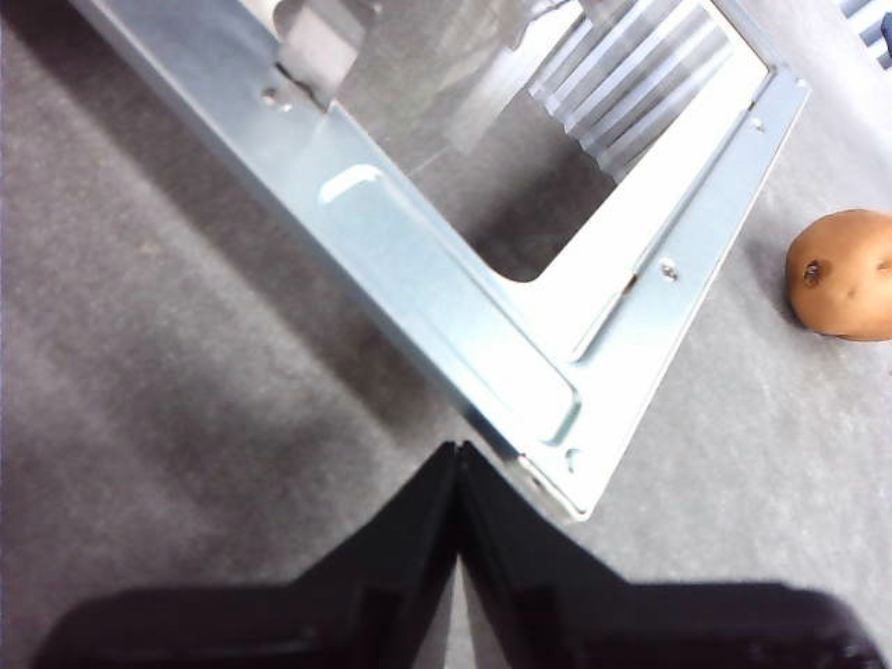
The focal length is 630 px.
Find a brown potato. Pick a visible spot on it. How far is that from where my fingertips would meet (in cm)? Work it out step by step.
Where the fingertips would meet: pixel (461, 487), depth ≈ 12.3 cm
Brown potato: pixel (841, 257), depth ≈ 28.8 cm
Ahead = object depth − fingertip depth = 28.8 − 12.3 = 16.5 cm
Right of the fingertips ≈ 17.3 cm
Down from the fingertips ≈ -6.5 cm
Straight-line distance = √(ahead² + right² + down²) = √(16.5² + 17.3² + (-6.5)²) = 24.8 cm
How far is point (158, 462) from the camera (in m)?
0.14
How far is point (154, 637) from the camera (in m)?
0.05
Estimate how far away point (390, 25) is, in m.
0.23
